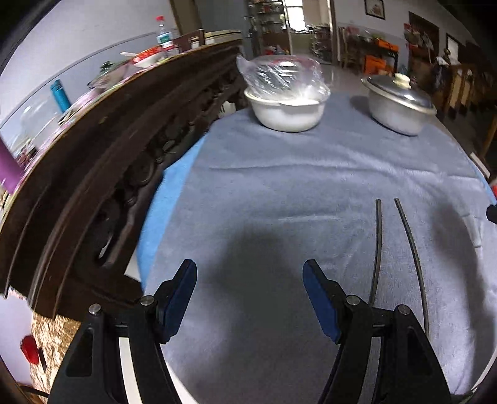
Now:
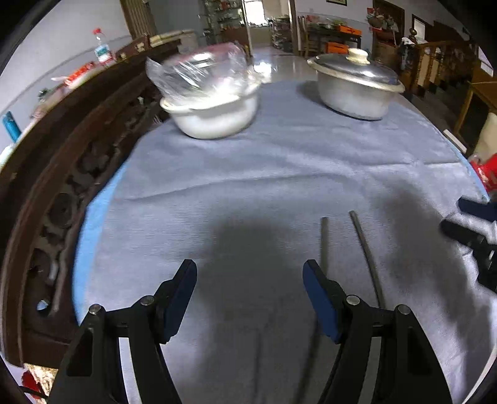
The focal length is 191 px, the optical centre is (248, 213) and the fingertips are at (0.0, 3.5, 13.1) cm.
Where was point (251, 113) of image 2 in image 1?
[320, 116]
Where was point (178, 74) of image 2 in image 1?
[272, 73]
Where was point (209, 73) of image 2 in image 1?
[296, 78]
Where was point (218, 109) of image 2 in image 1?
[300, 108]
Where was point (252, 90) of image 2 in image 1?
[326, 99]
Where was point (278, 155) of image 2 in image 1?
[342, 152]
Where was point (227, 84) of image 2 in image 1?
[309, 90]
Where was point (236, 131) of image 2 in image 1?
[307, 128]
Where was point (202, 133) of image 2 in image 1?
[280, 125]
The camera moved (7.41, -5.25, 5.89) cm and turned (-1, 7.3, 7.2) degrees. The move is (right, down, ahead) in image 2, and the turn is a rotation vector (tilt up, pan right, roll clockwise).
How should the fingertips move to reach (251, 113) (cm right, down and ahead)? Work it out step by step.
Match in image 1: (320, 116)
Lens distortion: too large to triangulate
Depth ≈ 29.5 cm
Right of the camera ≈ 0.6 cm
Down from the camera ≈ -17.1 cm
From the fingertips = (right, down, depth) − fingertips = (0.6, -17.1, 29.5) − (0.0, 3.5, 13.1) = (0.6, -20.6, 16.4) cm
If I closed now, would that point be between the fingertips? no
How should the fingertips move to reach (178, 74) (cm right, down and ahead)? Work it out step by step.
Match in image 1: (272, 73)
Lens distortion: too large to triangulate
Depth ≈ 20.8 cm
Right of the camera ≈ -10.0 cm
Down from the camera ≈ -20.0 cm
From the fingertips = (right, down, depth) − fingertips = (-10.0, -20.0, 20.8) − (0.0, 3.5, 13.1) = (-10.0, -23.5, 7.7) cm
If I closed now, would that point be between the fingertips? no
